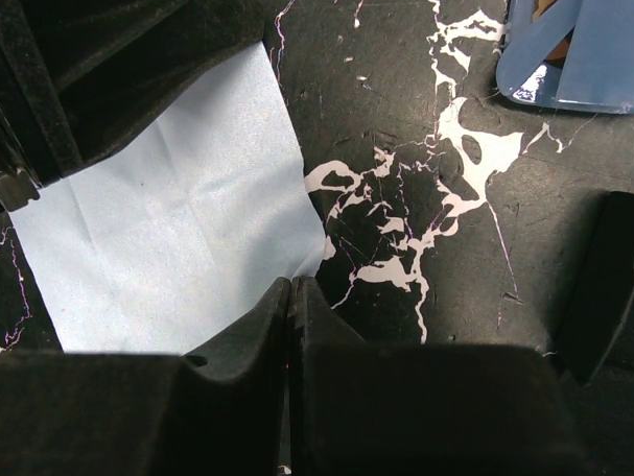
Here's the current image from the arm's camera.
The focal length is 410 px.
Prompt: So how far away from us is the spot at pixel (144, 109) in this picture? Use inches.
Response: 4.3 in

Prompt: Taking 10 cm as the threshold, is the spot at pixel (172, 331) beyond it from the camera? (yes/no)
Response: yes

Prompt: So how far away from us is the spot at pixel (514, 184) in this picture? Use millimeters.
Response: 131 mm

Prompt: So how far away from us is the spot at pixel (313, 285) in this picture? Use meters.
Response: 0.132 m

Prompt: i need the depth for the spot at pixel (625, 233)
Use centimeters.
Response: 10.8 cm

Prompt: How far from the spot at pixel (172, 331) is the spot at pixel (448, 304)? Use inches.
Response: 4.4 in

